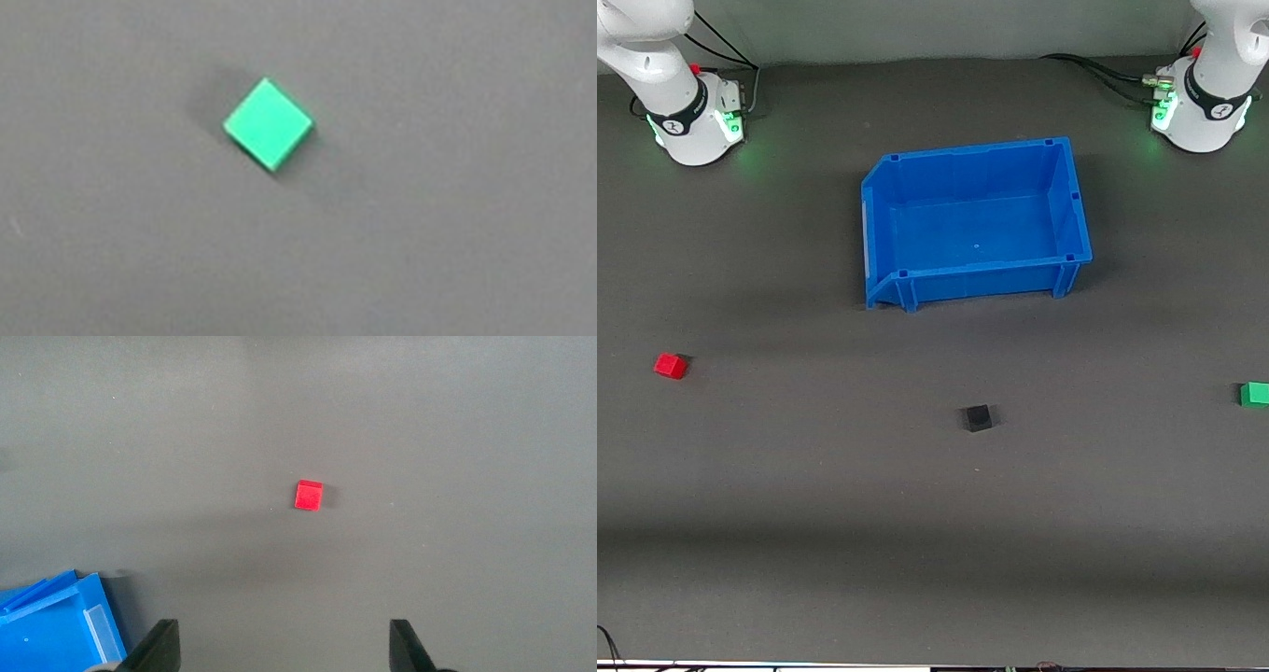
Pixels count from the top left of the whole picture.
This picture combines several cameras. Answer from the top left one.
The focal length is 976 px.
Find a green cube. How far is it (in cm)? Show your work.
Location: (269, 124)
Endpoints: (243, 100), (292, 149)
Size in the image = √((292 − 243)² + (149 − 100)²) = 69 px
True size ≈ 4.0 cm
Depth = focal length × true size ÷ size in the image = 976 × 4.0 ÷ 69 = 56.6 cm
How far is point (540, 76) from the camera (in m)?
0.56
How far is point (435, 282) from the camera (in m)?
0.58
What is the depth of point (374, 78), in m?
0.56
